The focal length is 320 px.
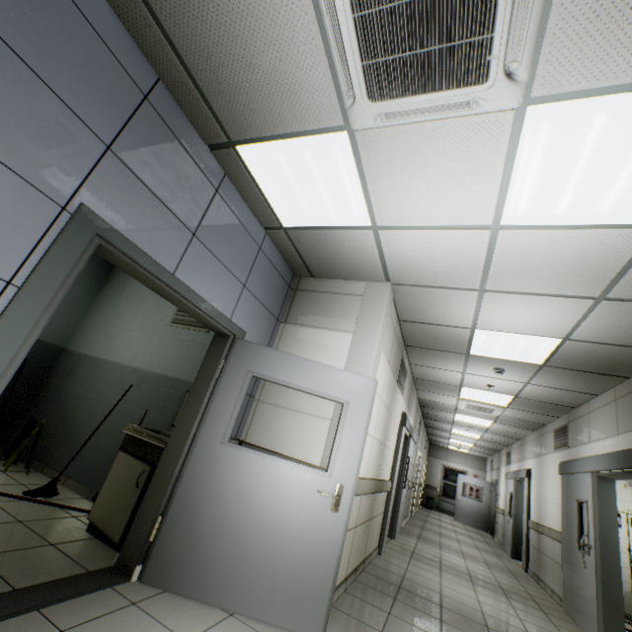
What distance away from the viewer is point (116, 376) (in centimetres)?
454

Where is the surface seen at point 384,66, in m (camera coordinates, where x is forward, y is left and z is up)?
(1.71, -0.37, 1.35)

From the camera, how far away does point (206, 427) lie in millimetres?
2816

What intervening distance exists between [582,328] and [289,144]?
3644mm

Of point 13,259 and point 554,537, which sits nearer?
point 13,259

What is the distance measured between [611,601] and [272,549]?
5.06 m

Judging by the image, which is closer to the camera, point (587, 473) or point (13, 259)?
point (13, 259)

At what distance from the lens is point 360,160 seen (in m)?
2.36

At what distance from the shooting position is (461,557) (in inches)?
278

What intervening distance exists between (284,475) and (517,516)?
10.4 m

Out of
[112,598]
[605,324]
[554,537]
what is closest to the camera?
[112,598]

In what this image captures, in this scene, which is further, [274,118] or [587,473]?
[587,473]

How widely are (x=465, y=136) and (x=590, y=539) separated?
6031mm

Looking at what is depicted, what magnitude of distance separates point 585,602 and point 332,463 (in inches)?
199

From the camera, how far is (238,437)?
138 inches

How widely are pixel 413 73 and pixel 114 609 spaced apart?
3.73 metres

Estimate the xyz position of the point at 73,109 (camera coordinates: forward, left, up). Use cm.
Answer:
(176, 135, 115)

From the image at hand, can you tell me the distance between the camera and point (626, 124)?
1687mm

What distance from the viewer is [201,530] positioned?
2.54 m

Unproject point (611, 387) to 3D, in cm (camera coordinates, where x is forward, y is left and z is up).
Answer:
(472, -442, -107)

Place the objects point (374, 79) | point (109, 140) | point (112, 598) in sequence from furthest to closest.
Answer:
point (112, 598)
point (109, 140)
point (374, 79)

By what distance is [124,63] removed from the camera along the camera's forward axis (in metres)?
1.98

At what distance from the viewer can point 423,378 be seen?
6.98m
